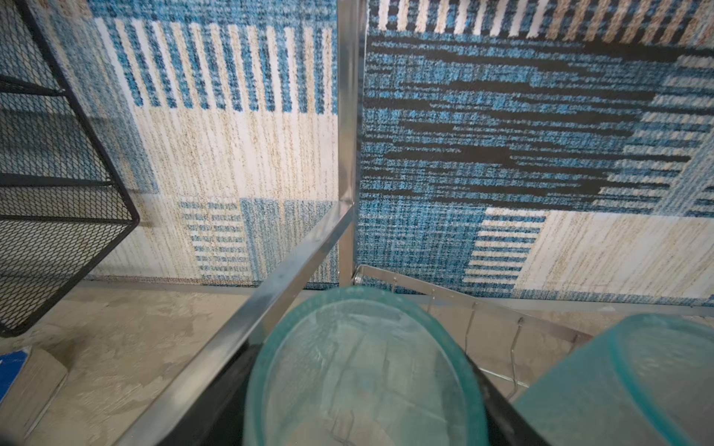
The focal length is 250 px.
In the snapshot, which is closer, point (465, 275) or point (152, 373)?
point (152, 373)

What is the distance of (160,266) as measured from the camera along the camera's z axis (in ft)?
1.035

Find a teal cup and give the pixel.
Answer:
(363, 359)

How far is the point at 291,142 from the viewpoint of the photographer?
0.798 feet

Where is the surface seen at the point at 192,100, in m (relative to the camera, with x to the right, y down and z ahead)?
(-0.144, -0.101, 0.226)

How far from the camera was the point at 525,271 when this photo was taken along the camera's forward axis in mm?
316

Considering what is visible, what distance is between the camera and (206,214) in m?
0.283

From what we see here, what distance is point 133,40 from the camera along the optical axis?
8.01 inches

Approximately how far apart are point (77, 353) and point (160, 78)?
249 millimetres

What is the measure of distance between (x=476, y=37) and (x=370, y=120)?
3.99 inches

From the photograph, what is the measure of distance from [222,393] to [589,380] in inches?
4.45

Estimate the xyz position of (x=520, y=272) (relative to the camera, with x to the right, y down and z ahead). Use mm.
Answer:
(212, 63, 318)

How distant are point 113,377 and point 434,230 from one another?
13.08 inches

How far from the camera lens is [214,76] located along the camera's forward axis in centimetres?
21.6

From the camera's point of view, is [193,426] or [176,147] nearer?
[193,426]

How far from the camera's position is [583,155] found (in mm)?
244

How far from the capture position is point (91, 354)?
23.3 cm
